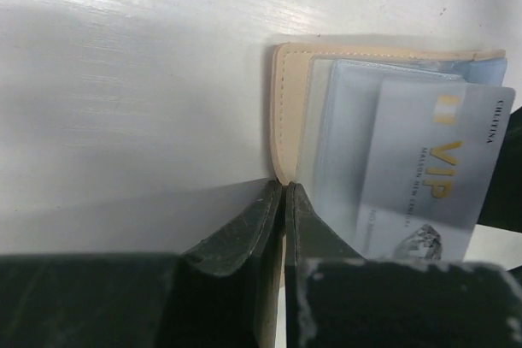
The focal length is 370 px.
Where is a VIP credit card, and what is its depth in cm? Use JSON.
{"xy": [441, 120], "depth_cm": 15.1}
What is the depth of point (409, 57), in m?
0.178
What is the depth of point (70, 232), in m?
0.114
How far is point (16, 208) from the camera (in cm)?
10.4
